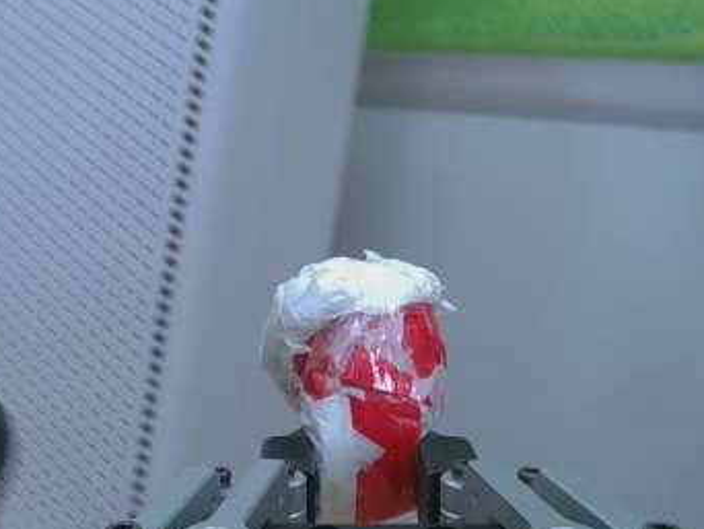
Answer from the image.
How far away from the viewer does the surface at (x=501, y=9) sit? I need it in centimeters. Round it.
Roughly 89 centimeters
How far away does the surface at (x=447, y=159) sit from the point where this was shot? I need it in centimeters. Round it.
Roughly 92 centimeters
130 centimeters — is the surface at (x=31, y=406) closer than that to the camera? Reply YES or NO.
YES
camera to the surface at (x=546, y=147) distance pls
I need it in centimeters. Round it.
Roughly 86 centimeters
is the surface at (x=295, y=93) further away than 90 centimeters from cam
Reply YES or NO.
NO
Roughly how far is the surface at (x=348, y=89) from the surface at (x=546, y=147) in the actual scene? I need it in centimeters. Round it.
Roughly 27 centimeters
